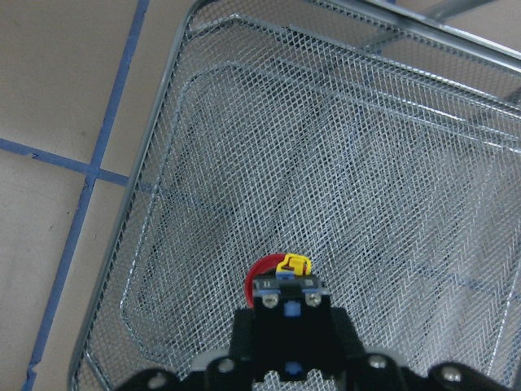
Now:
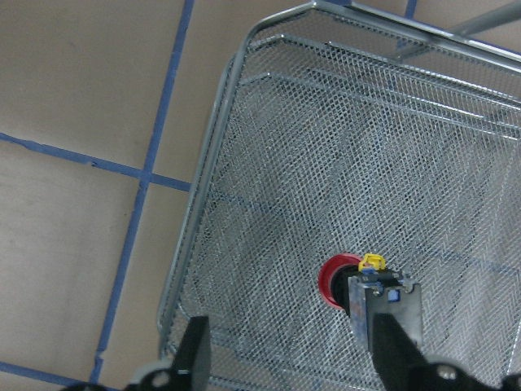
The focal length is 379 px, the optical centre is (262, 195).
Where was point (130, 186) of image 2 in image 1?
[75, 181]
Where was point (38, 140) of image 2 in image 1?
out of view
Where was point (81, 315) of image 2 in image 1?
[14, 323]
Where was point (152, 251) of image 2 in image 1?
[95, 254]
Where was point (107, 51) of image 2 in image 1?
[54, 35]
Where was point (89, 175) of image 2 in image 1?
[29, 169]
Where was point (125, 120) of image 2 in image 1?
[71, 110]
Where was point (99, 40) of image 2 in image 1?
[47, 23]
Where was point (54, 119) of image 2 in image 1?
out of view
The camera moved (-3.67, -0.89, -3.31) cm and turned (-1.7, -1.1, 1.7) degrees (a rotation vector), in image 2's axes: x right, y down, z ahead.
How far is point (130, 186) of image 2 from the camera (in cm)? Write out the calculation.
Same point in image 1: (75, 181)
Lens distortion: small
With the camera's turn undone = (75, 181) rotated by (1.7, 1.1, -1.7) degrees = (83, 175)
Parallax in x = 83 - 130 = -47 px
Pixels from centre = 83 - 262 = -179 px
Depth = (focal length × move right - pixels from centre × move ahead) / parallax = (379 × (-3.67) - (-179) × (-3.31)) / (-47) = (-1390.93 - 592.49) / (-47) = -1983.42 / (-47) = 42.2 cm
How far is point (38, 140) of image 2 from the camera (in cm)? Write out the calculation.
Same point in image 1: out of view, so can't triangulate
Depth ≈ 40.5 cm
